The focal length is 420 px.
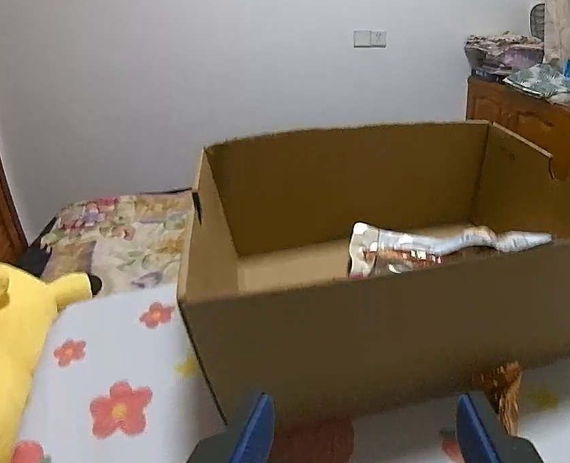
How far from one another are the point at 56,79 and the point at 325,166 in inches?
74.26

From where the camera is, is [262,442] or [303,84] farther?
[303,84]

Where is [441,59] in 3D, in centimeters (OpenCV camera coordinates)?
(78.2, -95.1, 198.6)

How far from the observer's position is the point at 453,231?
439mm

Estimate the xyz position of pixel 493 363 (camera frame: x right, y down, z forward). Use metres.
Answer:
(0.137, 0.087, 0.242)

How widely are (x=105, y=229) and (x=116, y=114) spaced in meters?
0.982

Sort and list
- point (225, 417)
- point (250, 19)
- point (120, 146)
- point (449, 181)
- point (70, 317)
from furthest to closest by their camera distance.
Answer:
1. point (120, 146)
2. point (250, 19)
3. point (449, 181)
4. point (70, 317)
5. point (225, 417)

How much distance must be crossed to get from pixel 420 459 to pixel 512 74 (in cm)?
199.0

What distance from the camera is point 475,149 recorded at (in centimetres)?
41.1

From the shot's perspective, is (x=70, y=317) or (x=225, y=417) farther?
(x=70, y=317)

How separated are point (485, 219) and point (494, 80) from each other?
5.986ft

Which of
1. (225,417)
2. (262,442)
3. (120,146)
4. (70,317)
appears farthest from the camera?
(120,146)

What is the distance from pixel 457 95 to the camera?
2104 millimetres

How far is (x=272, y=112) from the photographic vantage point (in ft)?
6.627

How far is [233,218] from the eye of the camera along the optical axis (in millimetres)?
414

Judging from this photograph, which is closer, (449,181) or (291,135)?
(291,135)

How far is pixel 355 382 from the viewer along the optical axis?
0.738ft

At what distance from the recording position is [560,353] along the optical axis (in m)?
0.256

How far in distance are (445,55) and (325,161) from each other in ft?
6.464

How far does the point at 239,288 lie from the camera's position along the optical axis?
0.382m

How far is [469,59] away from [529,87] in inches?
20.96

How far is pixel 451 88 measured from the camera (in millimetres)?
2074

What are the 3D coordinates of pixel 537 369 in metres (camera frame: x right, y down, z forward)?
(0.188, 0.101, 0.258)
